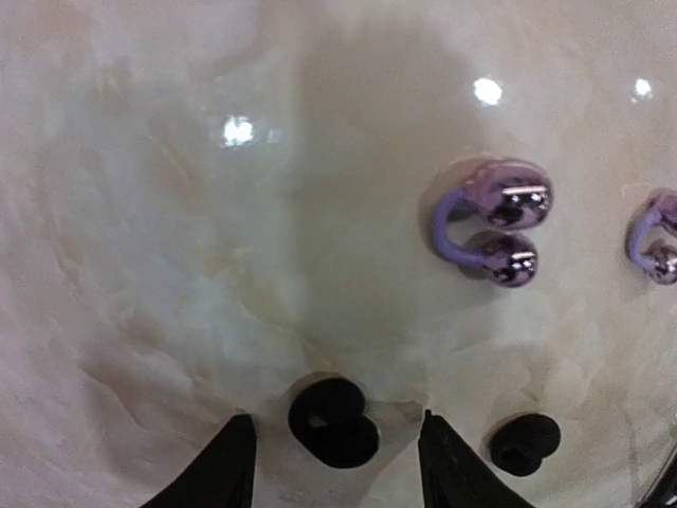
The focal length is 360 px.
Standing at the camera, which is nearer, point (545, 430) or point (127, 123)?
point (127, 123)

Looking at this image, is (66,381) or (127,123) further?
(66,381)

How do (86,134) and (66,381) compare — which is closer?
(86,134)

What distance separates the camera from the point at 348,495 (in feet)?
0.357

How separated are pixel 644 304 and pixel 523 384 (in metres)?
0.054

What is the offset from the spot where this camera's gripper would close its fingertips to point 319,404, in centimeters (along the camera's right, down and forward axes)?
(-0.4, -1.3, -0.6)

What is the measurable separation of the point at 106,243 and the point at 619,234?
138 millimetres

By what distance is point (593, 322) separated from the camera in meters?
0.092

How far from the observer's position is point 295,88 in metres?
0.067

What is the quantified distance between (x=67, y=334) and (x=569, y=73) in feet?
0.493

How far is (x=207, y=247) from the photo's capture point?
77mm

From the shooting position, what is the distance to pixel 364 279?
8.1 cm

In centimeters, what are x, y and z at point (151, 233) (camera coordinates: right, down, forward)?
(-4.2, -0.4, 7.5)

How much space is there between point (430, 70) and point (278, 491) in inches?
5.28

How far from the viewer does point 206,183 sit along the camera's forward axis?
7.2 cm

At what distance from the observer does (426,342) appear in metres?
0.088

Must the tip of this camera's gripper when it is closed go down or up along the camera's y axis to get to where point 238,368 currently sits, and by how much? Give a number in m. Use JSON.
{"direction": "up", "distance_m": 0.022}

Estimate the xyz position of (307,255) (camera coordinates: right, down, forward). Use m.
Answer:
(-0.006, 0.001, 0.079)

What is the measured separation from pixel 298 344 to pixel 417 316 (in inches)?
1.17

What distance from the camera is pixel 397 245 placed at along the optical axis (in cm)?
7.9

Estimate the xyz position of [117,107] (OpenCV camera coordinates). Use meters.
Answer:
(-0.048, -0.031, 0.065)

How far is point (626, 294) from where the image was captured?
0.295 ft

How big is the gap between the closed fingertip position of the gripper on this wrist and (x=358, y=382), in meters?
0.019

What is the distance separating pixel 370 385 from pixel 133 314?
65mm

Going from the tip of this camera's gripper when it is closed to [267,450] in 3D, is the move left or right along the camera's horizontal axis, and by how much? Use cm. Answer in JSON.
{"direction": "left", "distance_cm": 2.1}
